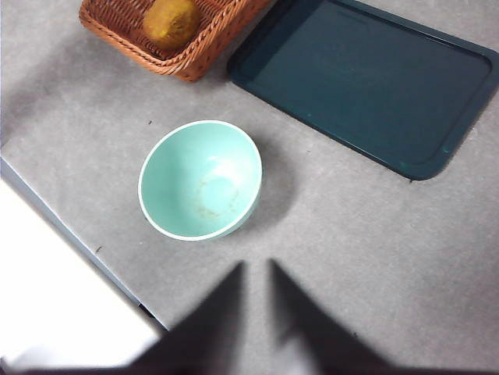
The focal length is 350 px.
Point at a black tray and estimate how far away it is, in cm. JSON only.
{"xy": [366, 82], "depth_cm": 38.2}
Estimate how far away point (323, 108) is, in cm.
38.2
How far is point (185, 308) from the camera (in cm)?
33.9
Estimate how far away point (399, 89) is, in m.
0.371
